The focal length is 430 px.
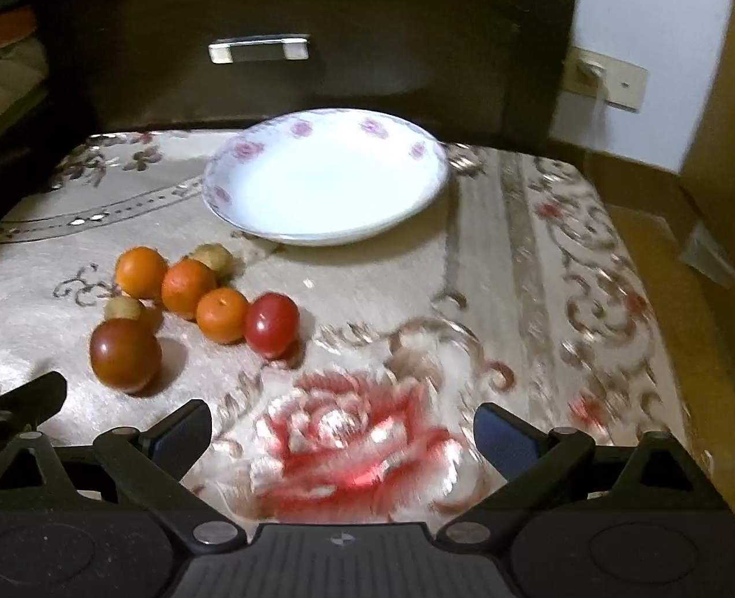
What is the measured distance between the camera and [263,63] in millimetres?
345

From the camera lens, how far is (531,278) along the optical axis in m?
0.264

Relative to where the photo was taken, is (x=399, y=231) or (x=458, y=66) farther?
(x=458, y=66)

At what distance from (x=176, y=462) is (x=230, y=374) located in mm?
130

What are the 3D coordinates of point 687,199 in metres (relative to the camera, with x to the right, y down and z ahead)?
(0.649, -0.200, 0.677)

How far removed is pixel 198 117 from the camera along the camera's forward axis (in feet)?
1.290

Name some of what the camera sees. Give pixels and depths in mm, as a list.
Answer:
- embroidered floral cloth (517, 311): 246 mm

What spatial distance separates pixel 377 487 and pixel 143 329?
141 millimetres

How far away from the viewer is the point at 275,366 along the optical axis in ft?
0.730

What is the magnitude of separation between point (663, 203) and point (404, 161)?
2.463 feet

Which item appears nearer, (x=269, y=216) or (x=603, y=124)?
(x=269, y=216)

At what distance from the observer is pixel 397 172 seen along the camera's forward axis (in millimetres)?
325

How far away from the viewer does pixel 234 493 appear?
174 mm

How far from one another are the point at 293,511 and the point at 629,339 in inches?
8.38

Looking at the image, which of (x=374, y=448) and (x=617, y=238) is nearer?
(x=374, y=448)

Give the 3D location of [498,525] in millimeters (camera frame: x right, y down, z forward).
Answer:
(21, 35, 58)

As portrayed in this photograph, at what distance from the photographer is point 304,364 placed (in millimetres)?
224

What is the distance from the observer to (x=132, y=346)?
0.192 meters
